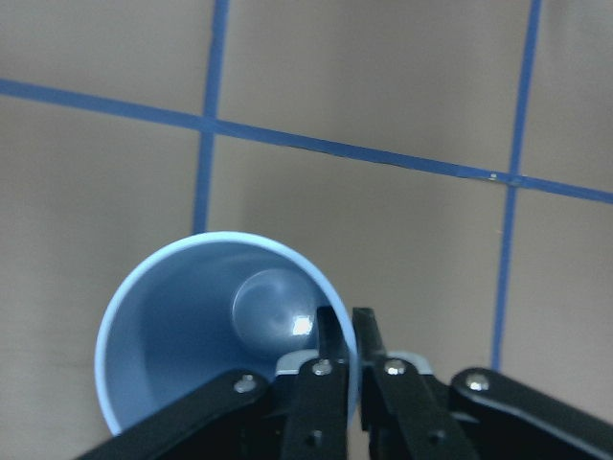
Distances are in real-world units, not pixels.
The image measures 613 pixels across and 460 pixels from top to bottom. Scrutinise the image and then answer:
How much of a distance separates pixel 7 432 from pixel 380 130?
1.036 ft

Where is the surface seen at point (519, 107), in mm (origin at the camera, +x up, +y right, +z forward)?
(97, 164, 358)

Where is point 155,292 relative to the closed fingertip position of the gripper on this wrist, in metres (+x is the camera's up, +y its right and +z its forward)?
(0.013, -0.075, 0.019)

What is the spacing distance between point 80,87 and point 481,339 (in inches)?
13.31

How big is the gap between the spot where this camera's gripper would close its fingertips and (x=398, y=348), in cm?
19.3

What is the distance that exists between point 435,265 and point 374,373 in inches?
9.47

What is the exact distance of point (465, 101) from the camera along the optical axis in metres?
0.35

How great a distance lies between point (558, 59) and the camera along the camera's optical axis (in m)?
0.37

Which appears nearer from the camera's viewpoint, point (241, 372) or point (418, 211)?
point (241, 372)

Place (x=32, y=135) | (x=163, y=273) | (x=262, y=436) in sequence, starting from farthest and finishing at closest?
(x=32, y=135), (x=163, y=273), (x=262, y=436)

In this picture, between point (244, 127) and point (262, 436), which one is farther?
point (244, 127)

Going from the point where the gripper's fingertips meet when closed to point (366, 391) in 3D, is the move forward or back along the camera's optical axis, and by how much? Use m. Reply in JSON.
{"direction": "back", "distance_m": 0.037}

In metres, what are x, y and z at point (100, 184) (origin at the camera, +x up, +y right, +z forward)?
(0.028, -0.136, 0.285)

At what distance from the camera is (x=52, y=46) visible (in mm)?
276

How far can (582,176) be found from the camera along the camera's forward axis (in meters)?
0.38

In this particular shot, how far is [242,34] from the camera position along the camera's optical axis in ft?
1.00

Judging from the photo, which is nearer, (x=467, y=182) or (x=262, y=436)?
(x=262, y=436)

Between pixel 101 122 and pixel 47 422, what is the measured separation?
193mm

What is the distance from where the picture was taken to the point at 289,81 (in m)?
0.31

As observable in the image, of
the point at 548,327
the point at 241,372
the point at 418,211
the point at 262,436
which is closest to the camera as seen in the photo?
the point at 262,436

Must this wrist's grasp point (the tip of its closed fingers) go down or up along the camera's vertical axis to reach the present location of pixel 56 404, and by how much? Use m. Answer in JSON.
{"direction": "down", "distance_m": 0.073}

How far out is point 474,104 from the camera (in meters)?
0.35

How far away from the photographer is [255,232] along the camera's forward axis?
1.014 ft

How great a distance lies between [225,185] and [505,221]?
0.22m

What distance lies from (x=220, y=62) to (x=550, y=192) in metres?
0.28

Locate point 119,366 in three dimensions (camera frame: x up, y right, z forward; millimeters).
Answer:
(-49, -70, 160)

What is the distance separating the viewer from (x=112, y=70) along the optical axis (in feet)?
0.94
